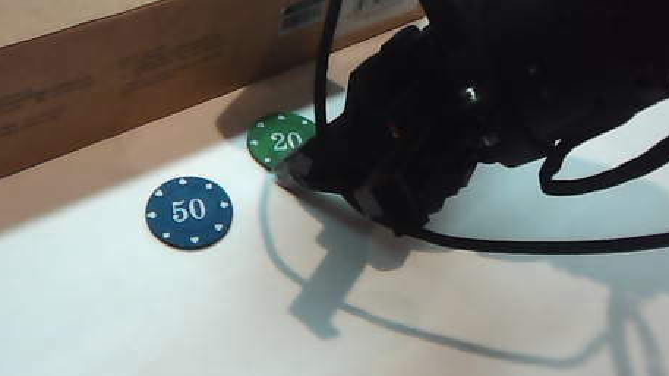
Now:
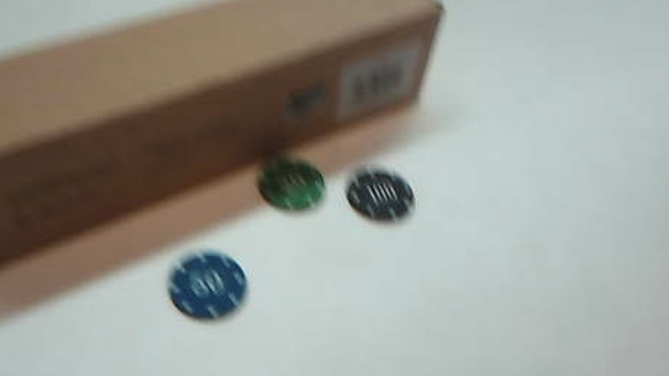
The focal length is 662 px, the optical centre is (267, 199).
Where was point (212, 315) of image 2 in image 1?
[196, 245]
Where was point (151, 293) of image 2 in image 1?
[126, 219]
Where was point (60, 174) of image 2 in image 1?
[20, 89]
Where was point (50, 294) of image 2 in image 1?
[14, 224]
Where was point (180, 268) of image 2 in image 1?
[159, 193]
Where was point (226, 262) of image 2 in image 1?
[210, 188]
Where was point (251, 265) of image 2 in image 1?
[238, 193]
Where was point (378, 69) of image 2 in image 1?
out of view
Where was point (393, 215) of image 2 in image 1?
hidden
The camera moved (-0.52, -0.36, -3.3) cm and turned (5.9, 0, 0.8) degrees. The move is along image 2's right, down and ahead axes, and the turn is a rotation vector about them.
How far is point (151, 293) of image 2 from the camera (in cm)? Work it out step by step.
Same point in image 1: (126, 219)
Lens distortion: small
Corrected for the turn = (126, 219) rotated by (-5.9, 0, -0.8) degrees = (126, 290)
Disparity in x = 126 - 151 = -25 px
Pixels from centre = 126 - 267 = -141 px
Depth = (focal length × move right - pixels from centre × move ahead) / disparity = (662 × (-0.52) - (-141) × (-3.3)) / (-25) = (-344.24 - 465.3) / (-25) = -809.54 / (-25) = 32.4 cm
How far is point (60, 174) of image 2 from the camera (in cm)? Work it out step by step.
Same point in image 1: (20, 89)
Lens distortion: small
Corrected for the turn = (20, 89) rotated by (-5.9, 0, -0.8) degrees = (22, 162)
Disparity in x = 22 - 60 = -38 px
Pixels from centre = 22 - 267 = -245 px
Depth = (focal length × move right - pixels from centre × move ahead) / disparity = (662 × (-0.52) - (-245) × (-3.3)) / (-38) = (-344.24 - 808.5) / (-38) = -1152.74 / (-38) = 30.3 cm
